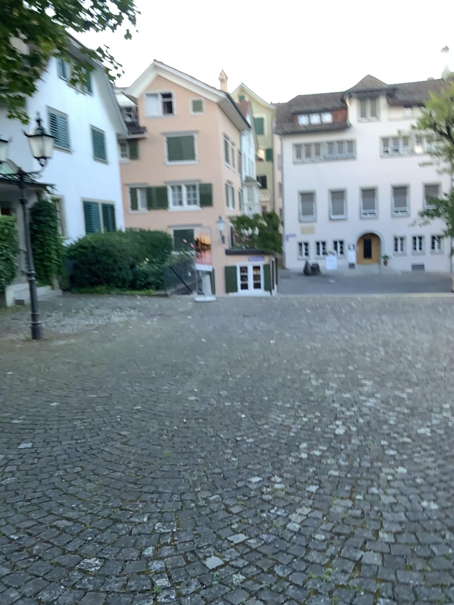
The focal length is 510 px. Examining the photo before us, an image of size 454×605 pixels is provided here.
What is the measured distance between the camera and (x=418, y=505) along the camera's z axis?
2.73 meters

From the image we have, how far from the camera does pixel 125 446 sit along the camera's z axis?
3.72 metres

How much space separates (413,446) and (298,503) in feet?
4.08

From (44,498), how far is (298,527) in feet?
4.79

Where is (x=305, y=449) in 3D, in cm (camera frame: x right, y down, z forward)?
(56, 108, 356)

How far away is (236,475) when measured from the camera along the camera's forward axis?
3178 mm

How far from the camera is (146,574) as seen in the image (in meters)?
2.20

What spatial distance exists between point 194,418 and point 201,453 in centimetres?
81

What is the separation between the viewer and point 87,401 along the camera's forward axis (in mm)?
4871

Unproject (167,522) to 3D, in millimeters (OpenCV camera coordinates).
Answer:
(-301, 1173, 2621)

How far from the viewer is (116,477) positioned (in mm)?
3199

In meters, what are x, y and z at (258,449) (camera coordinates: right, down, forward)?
(0.23, 1.09, 3.59)

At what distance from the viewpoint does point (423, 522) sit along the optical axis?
2.56 meters

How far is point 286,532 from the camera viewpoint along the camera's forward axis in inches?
97.5

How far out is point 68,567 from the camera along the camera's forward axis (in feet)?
7.41
